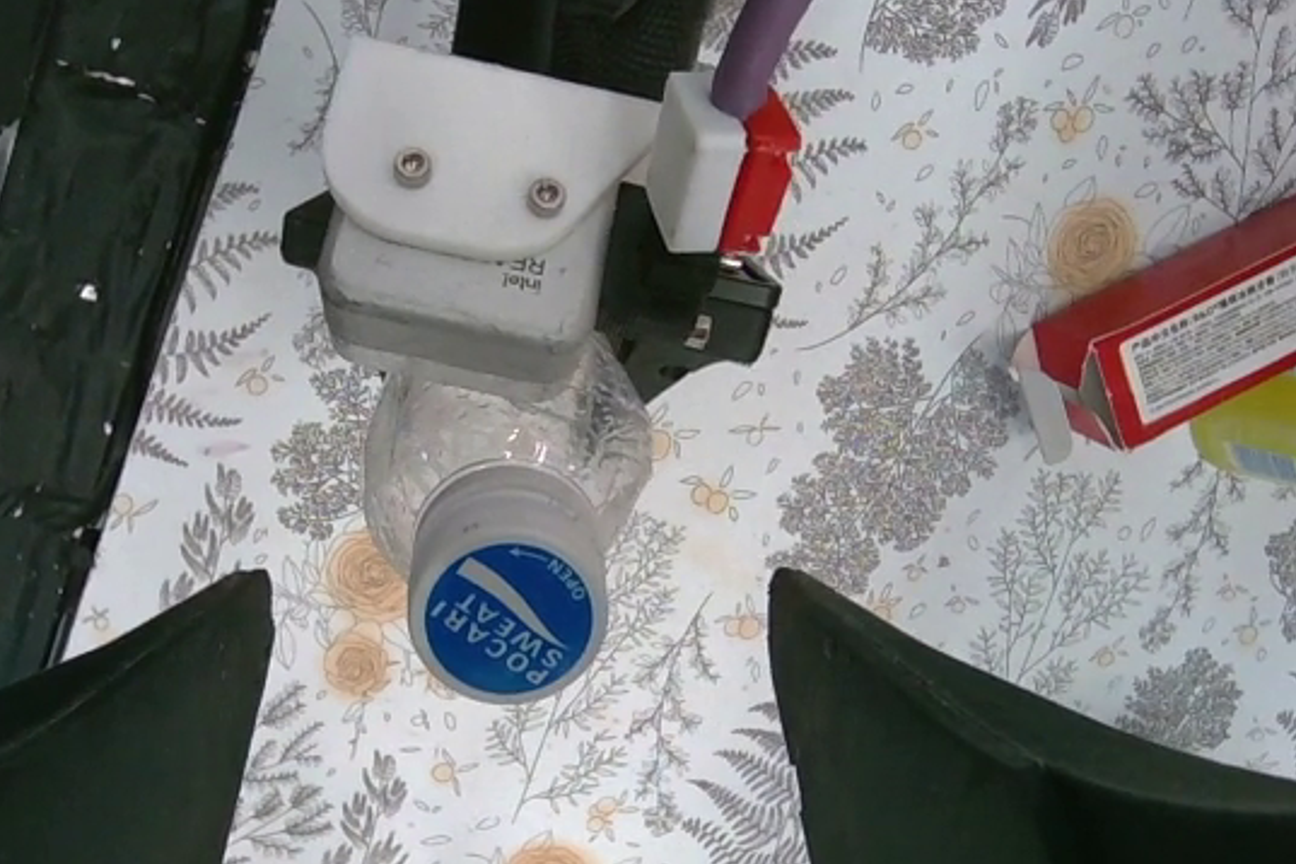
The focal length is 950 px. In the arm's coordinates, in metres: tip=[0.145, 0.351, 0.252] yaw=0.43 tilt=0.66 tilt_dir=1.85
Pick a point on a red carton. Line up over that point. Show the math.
Red carton: at (1198, 327)
Going straight down, the gripper lands at: (518, 590)
Error right in the picture ≈ 0.282 m
Error up in the picture ≈ 0.026 m
Picture right, in the arm's axes = (cos(yaw), sin(yaw)) = (cos(0.43), sin(0.43)) = (0.909, 0.417)
Picture up, in the arm's axes = (-sin(yaw), cos(yaw)) = (-0.417, 0.909)
Move = error right · picture right + error up · picture up = 0.282 · (0.909, 0.417) + 0.026 · (-0.417, 0.909) = (0.245, 0.141) m
Goal = tip + move = (0.145, 0.351) + (0.245, 0.141) = (0.390, 0.492) m
Distance to move = √(0.245² + 0.141²) = 0.283 m
Lined up to begin with (within 0.02 m)? 0.283 ≥ 0.02, so no
